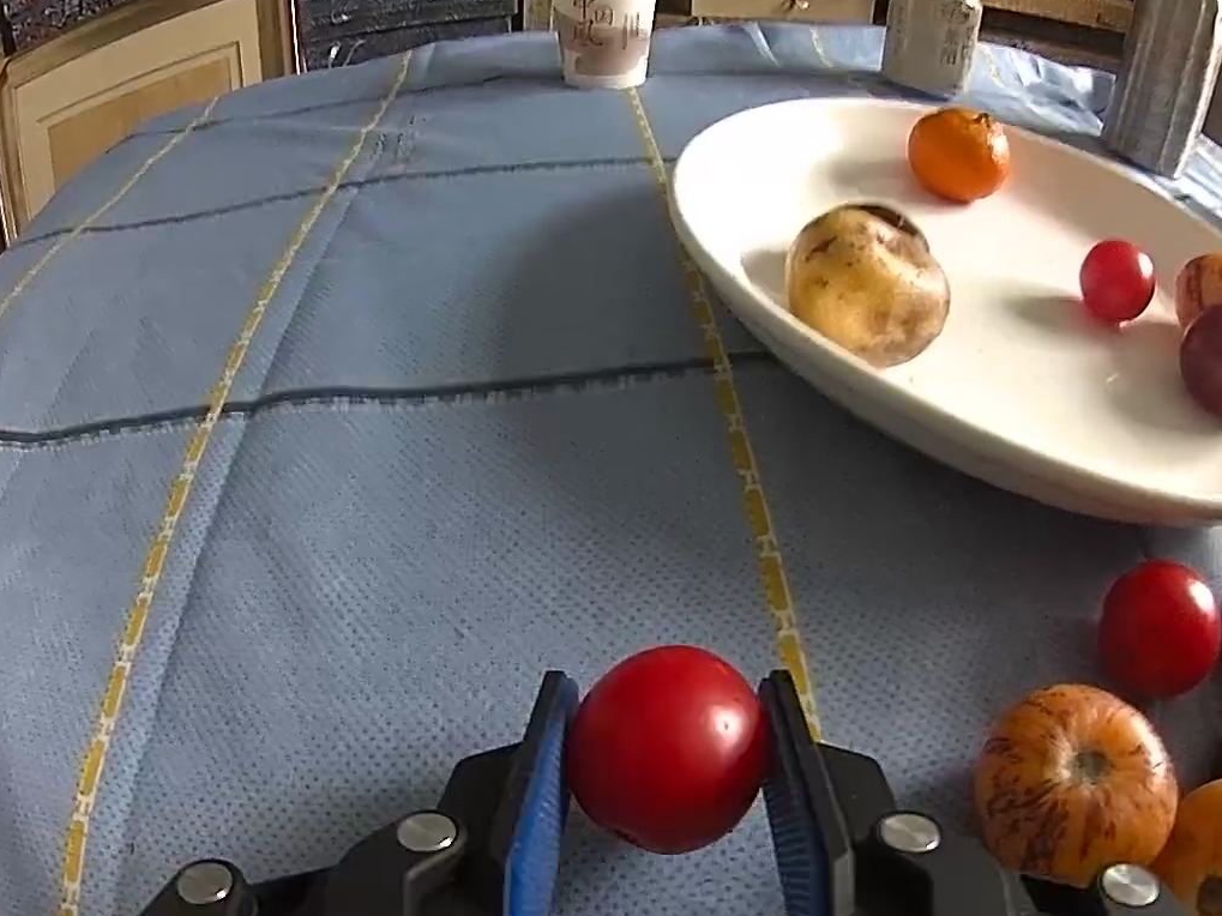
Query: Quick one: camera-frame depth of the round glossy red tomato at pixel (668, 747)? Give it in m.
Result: 0.100 metres
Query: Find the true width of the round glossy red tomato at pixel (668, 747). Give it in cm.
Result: 3.0 centimetres
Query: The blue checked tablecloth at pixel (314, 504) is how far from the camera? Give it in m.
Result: 0.174 metres
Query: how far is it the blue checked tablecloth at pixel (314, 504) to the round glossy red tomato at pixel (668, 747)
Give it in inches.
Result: 4.8 inches
